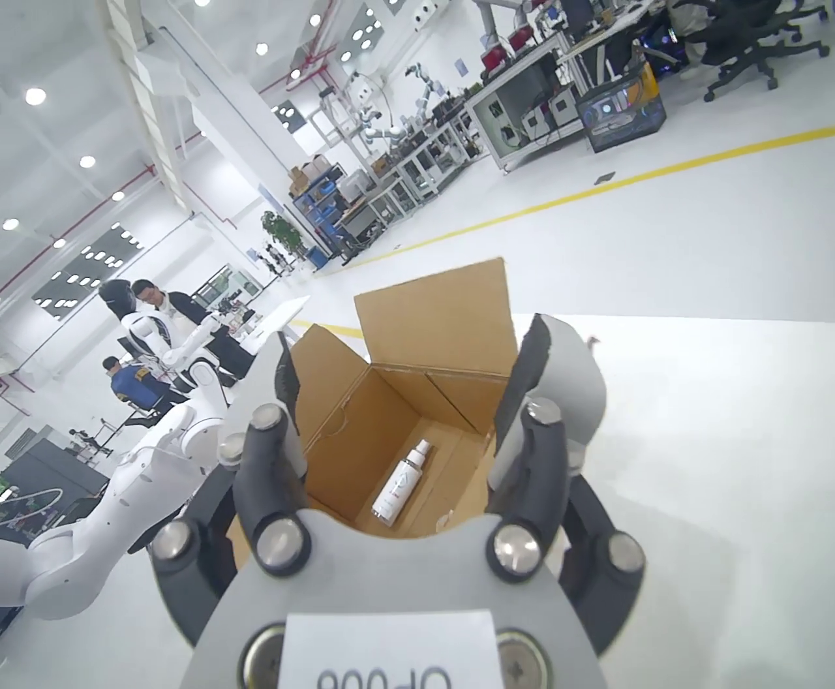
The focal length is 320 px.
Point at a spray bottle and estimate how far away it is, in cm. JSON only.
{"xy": [402, 483], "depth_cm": 47.9}
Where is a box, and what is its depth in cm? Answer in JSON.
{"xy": [429, 315], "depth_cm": 36.9}
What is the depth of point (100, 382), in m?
6.055
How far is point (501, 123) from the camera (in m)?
3.148
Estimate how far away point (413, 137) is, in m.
4.944
